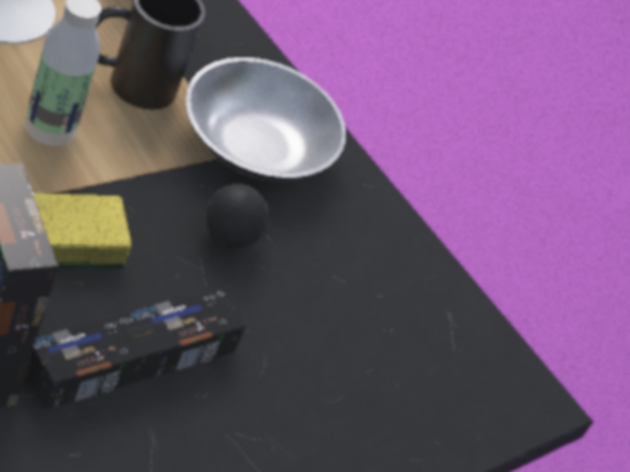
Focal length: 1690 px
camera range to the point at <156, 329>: 1.4 meters.
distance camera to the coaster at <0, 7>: 1.6 meters.
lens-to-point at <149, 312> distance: 1.4 meters.
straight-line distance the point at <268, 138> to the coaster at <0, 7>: 0.3 meters.
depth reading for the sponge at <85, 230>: 1.4 meters.
